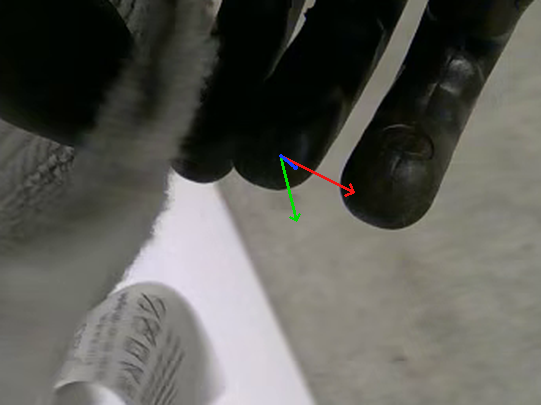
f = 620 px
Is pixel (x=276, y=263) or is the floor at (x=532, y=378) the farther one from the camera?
pixel (x=276, y=263)
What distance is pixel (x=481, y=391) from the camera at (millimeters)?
621 mm
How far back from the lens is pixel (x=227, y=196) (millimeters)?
727 mm
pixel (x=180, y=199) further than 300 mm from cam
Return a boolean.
true
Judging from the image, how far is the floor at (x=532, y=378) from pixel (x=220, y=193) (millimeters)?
372 mm
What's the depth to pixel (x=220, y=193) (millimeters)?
729 mm
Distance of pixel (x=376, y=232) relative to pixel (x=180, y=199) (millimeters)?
205 mm
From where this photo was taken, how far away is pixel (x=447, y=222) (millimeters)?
633 mm
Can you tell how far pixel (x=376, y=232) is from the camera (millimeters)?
661 mm
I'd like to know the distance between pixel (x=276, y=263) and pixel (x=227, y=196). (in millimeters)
98 mm
